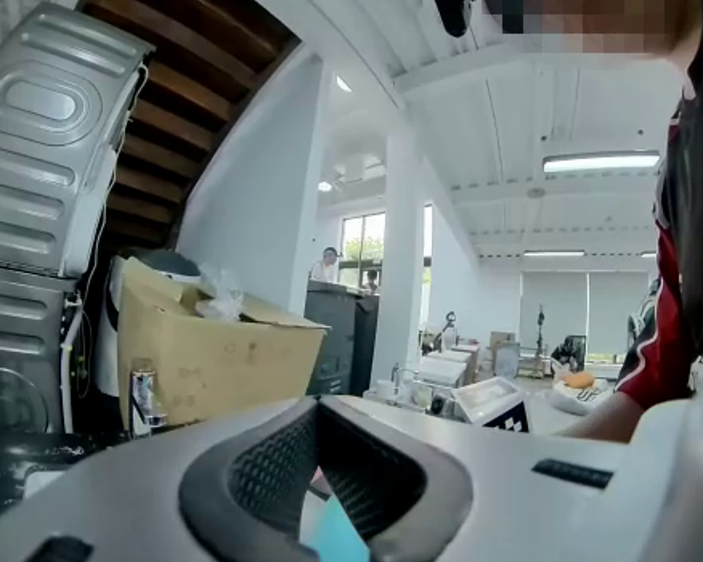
Operator: Compute the depth of the surface at (435,285) in camera coordinates.
Robot: 6.36 meters
Operator: checking depth order, the surface at (191,334) or the surface at (426,175) nearer the camera?
Robot: The surface at (191,334)
Operator: camera to the surface at (389,310) distance pls
Robot: 1.69 meters
Operator: between the surface at (482,302) and the surface at (85,249) which is further from camera
Robot: The surface at (482,302)
Operator: Based on this photo, what's the distance between the surface at (389,310) and the surface at (482,302)?
Robot: 5.06 meters
Operator: What's the length of the vector from the surface at (435,285) to the surface at (426,175)?
Robot: 4.30 meters
